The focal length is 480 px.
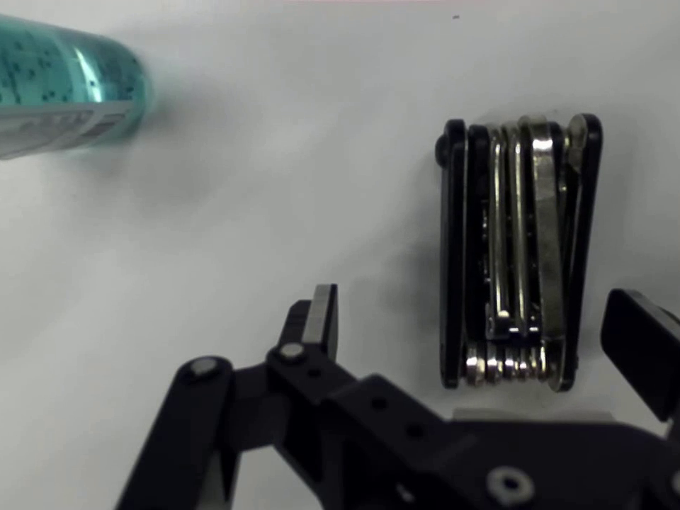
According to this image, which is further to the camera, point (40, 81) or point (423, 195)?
point (423, 195)

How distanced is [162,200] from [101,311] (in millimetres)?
53

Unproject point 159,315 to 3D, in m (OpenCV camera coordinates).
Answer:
(-0.070, 0.023, 0.191)

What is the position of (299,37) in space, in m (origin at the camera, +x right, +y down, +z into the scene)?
(-0.013, -0.069, 0.155)

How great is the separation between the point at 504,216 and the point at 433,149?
0.121 ft

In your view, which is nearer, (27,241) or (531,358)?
(531,358)

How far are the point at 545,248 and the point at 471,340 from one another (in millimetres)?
39

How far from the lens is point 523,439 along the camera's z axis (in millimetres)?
84

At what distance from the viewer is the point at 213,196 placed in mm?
174

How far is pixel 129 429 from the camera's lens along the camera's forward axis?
20.9 cm

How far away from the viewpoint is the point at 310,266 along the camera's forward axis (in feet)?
0.584

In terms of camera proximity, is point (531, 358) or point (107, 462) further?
point (107, 462)

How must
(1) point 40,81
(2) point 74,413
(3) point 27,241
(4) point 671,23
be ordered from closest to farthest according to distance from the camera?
1. (1) point 40,81
2. (4) point 671,23
3. (3) point 27,241
4. (2) point 74,413

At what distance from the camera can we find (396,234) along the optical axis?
0.171 m

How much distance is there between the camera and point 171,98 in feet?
0.544

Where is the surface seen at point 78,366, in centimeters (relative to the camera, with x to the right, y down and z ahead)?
(-10.5, 4.5, 20.2)

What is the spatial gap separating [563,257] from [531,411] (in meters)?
0.073

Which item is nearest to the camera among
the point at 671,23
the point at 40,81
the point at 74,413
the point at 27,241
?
the point at 40,81

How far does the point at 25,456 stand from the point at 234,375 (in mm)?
165

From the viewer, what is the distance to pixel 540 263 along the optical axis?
0.443 feet

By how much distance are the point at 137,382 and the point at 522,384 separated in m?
0.153

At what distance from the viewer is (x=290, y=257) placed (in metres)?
0.178

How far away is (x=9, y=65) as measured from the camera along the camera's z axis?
11.1 centimetres
